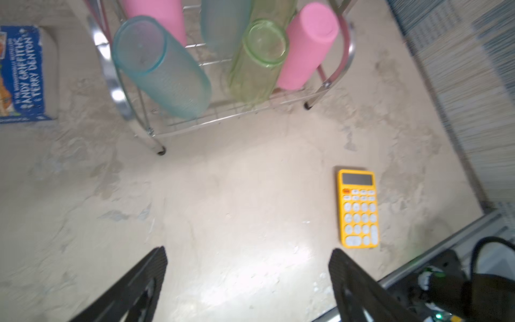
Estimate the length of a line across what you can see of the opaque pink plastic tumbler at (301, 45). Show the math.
Physical span ≈ 5.9 cm
Edge pixels: (289, 38), (323, 58)
Span in the image = √((323 - 289)² + (58 - 38)²) = 39 px
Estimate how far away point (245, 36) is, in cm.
22.6
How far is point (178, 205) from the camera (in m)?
0.299
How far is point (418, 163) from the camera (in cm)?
43.5
